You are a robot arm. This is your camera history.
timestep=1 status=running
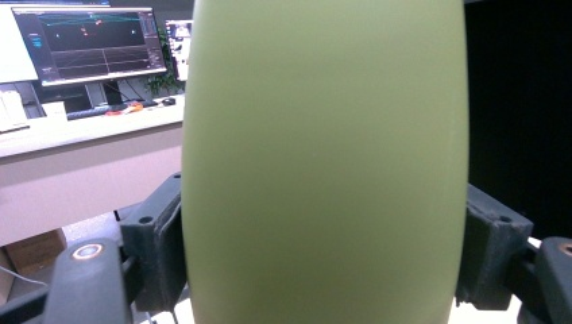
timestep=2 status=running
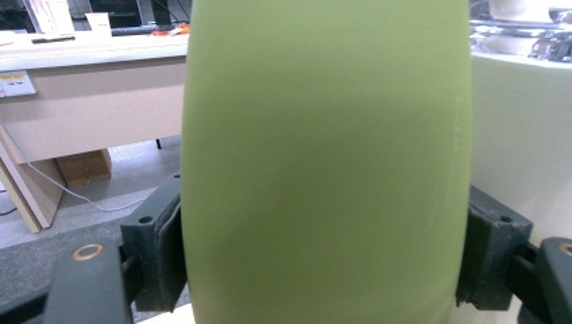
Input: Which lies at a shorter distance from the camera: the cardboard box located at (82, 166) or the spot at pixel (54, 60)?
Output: the spot at pixel (54, 60)
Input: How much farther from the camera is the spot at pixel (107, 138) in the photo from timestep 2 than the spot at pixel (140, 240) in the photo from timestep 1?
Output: 47.0 in
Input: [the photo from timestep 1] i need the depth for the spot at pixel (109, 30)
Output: 60.5 in
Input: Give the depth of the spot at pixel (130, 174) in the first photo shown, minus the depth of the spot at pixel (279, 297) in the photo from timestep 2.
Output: 51.8 in
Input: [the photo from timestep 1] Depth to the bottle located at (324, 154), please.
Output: 2.2 in
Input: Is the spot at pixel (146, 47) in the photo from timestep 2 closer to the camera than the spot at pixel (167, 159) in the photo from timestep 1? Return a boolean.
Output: true
